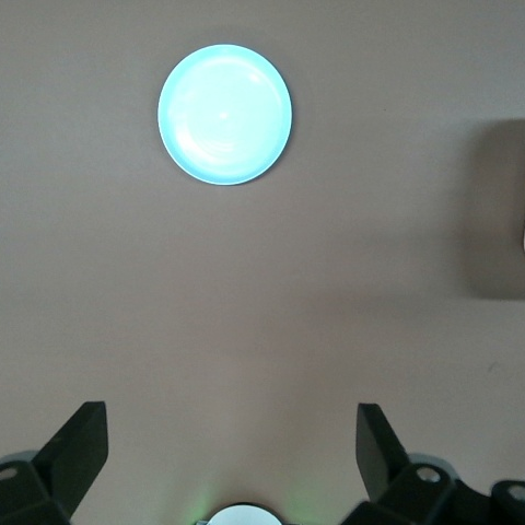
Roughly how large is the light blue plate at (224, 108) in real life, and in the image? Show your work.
True size ≈ 18.4 cm
Edge pixels: (224, 45), (224, 184)
Size in the image = 184 - 45 = 139 px
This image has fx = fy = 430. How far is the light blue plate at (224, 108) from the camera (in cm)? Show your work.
Depth = focal length · true size / size in the image = 430 · 18.4 / 139 = 56.9 cm
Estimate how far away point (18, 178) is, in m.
0.630
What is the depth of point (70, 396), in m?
0.699
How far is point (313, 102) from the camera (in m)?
0.588
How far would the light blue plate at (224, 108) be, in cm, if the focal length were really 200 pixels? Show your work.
Depth = focal length · true size / size in the image = 200 · 18.4 / 139 = 26.5 cm
